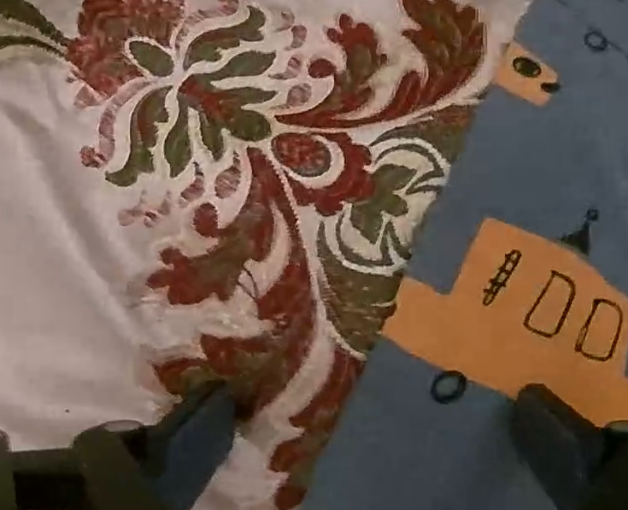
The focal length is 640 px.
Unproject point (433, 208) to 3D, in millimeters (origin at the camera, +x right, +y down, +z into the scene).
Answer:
(30, -12, 159)

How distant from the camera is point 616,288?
158mm

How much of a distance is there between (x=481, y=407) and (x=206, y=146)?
0.306 feet

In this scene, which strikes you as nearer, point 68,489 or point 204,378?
point 68,489

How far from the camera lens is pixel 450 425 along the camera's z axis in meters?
0.143

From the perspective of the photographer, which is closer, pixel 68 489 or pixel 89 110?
pixel 68 489

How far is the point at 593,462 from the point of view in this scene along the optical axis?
0.302ft

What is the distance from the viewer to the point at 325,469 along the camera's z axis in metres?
0.137

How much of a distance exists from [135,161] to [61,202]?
0.021 m

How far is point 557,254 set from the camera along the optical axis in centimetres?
15.9

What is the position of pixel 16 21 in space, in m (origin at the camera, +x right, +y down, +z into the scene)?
(-0.079, -0.060, 0.145)

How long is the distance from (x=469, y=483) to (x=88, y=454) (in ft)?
0.294

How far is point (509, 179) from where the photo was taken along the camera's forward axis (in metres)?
0.162

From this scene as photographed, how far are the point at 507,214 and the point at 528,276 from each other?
17 millimetres

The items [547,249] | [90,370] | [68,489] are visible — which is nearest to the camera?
[68,489]

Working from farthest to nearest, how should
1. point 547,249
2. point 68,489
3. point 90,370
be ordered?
point 547,249 → point 90,370 → point 68,489

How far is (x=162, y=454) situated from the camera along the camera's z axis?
0.321 ft

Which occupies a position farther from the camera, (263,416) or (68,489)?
(263,416)

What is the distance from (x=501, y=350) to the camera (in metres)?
0.150

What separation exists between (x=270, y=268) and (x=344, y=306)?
0.065 ft

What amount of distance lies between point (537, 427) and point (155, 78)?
126 millimetres

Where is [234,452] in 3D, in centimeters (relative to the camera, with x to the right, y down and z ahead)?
(-1.8, 4.4, 13.6)

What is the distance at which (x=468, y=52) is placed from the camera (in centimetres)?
17.2
